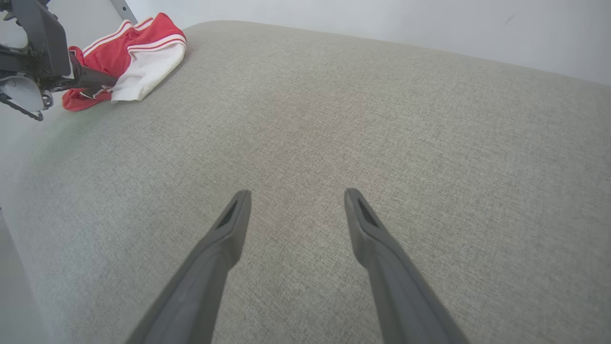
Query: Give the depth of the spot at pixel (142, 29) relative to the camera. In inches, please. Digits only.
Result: 13.1
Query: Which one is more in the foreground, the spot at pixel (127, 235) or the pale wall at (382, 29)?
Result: spot at pixel (127, 235)
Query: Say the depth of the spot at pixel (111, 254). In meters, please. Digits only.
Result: 0.177
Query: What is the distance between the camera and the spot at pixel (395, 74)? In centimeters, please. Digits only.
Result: 23.9
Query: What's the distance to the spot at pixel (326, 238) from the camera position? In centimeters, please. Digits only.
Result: 14.8
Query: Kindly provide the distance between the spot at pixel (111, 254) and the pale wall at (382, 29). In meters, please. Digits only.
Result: 0.543
